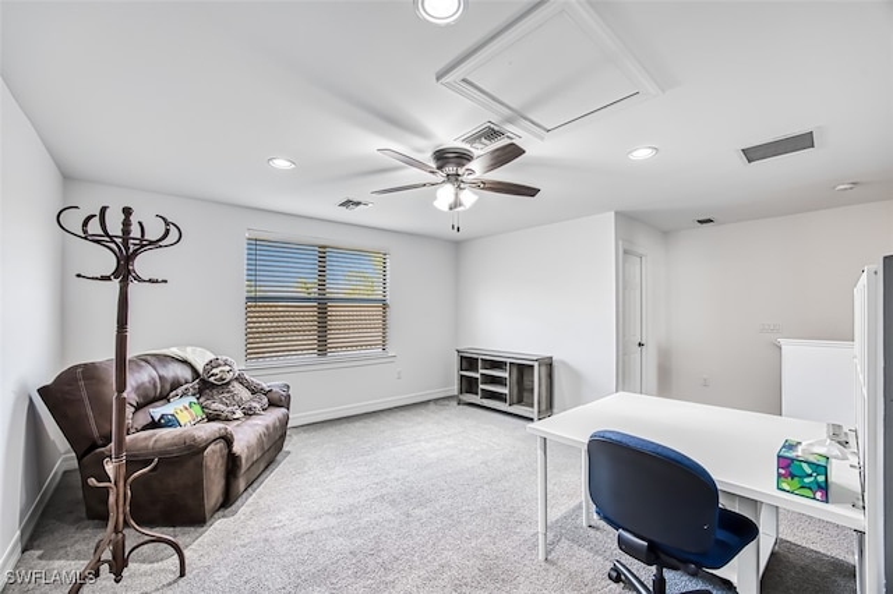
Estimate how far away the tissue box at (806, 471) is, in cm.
131.6
